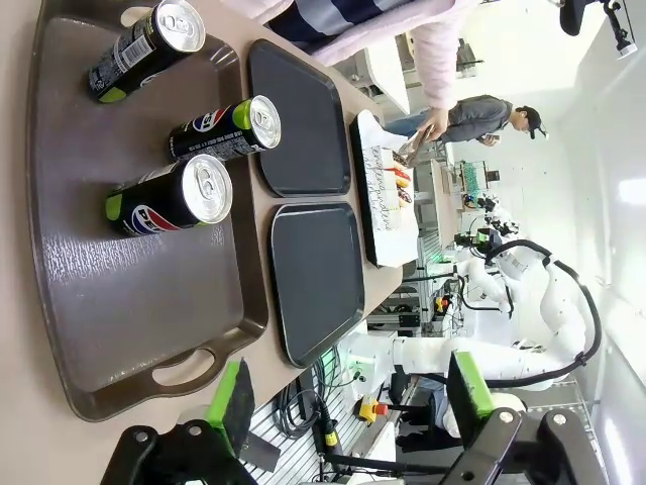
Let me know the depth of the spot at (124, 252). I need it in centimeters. 33.5 centimeters
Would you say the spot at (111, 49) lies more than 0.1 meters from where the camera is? yes
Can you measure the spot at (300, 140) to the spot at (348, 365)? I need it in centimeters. 72.9 centimeters
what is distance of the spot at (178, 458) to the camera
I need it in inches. 4.2 inches
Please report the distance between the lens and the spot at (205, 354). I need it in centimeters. 42.8 centimeters
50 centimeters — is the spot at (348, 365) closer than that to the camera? no
